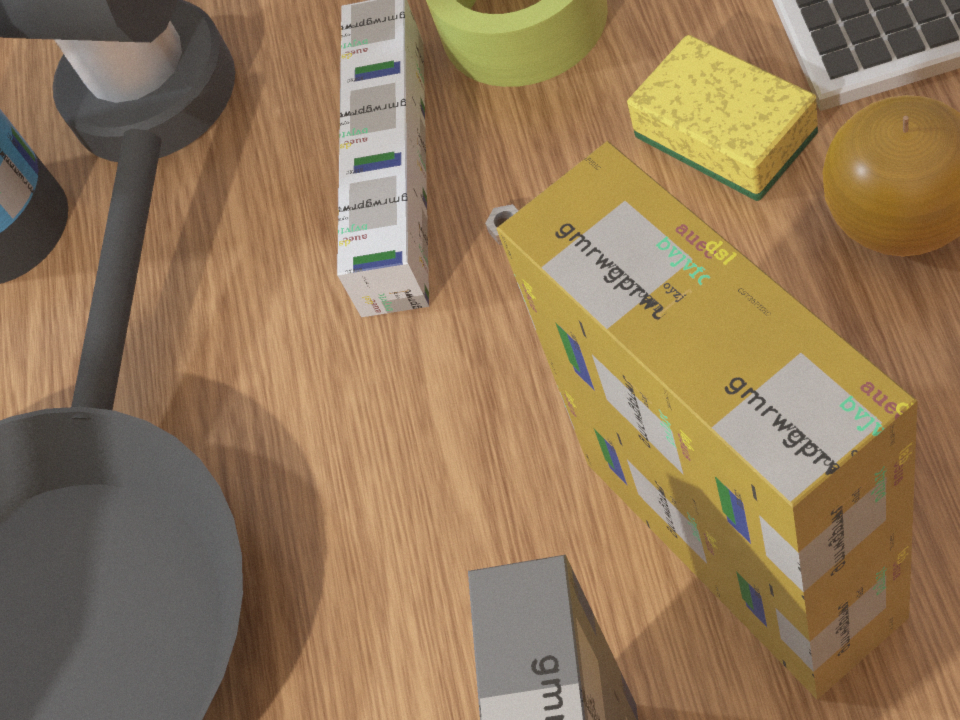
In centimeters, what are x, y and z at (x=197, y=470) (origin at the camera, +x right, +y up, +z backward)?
(-14.6, -5.7, -77.4)

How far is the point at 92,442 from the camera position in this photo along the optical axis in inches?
32.10

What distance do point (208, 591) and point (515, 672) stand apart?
0.295 metres

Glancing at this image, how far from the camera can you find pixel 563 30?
87.9cm

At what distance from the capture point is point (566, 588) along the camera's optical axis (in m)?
0.541

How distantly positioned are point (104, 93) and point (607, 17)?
1.026 feet

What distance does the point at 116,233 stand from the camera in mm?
838

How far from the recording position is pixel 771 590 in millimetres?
613

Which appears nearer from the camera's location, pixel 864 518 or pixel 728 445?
pixel 728 445

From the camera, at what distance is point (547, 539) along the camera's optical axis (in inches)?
29.78

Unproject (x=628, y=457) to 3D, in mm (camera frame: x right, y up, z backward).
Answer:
(67, -44, -673)

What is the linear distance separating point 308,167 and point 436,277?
123mm

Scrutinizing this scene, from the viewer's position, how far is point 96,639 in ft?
2.568

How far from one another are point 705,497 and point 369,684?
227 mm

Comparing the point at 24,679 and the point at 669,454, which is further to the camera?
the point at 24,679

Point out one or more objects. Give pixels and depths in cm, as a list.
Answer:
- sponge [724,116]: 81.9 cm

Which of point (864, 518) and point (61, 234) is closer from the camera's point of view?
point (864, 518)

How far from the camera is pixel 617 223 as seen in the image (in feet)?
1.890
